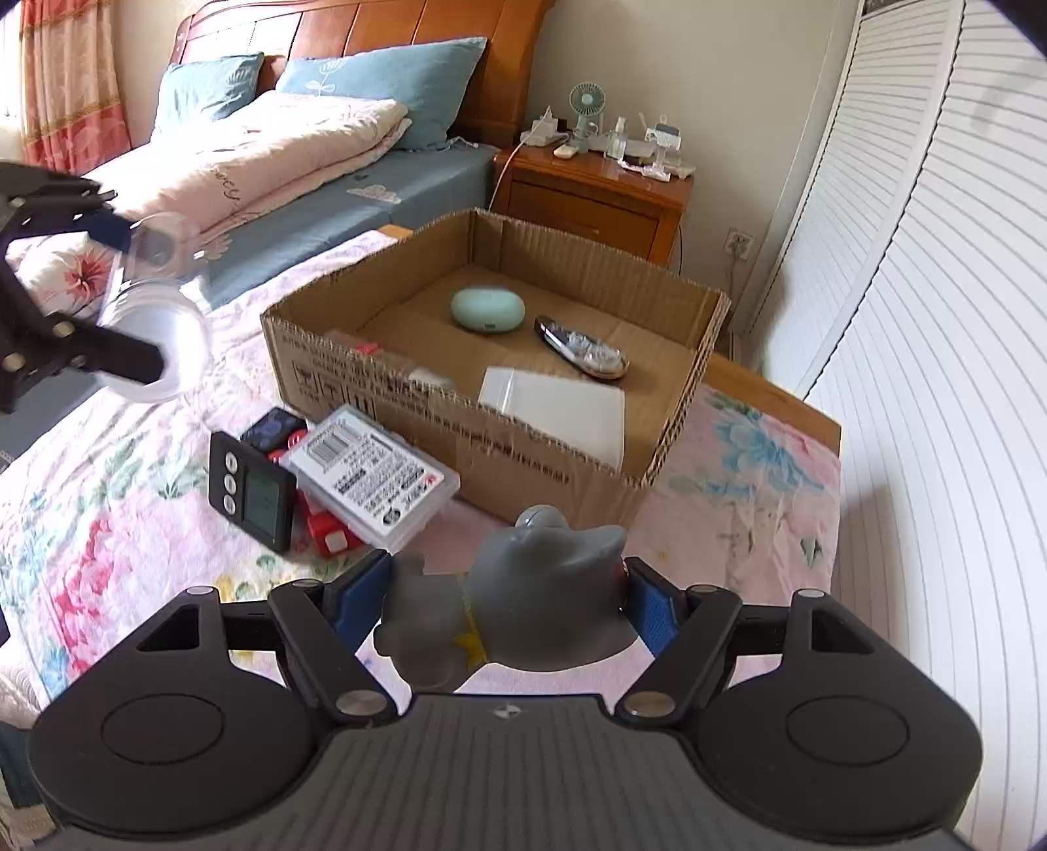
The black timer remains still. In the picture, must the mint oval case at (488,308) travel down or up to get to it?
a. down
b. up
a

To reach the black timer, which is stationary, would the grey figurine move closer to the camera or farther from the camera?
a. closer
b. farther
b

Which horizontal direction does the mint oval case at (488,308) take toward the black timer in this image, right or left?
a. left
b. right
a

Vertical direction only, in the image: which way is the grey figurine from the mint oval case at (488,308), up or down?
a. up
b. down
b

versus the mint oval case at (488,308), is the grey figurine farther or closer in camera depth?
a. closer
b. farther
a

Horizontal direction for moving the grey figurine to the black timer? (left/right)
a. left
b. right
a

To get to the open cardboard box at (367,383), which way along the depth axis does the grey figurine move, closer to the camera or farther from it?
a. closer
b. farther
b

Which direction on screen, down or up, brings the grey figurine to the open cardboard box at (367,383)?
a. down
b. up
b

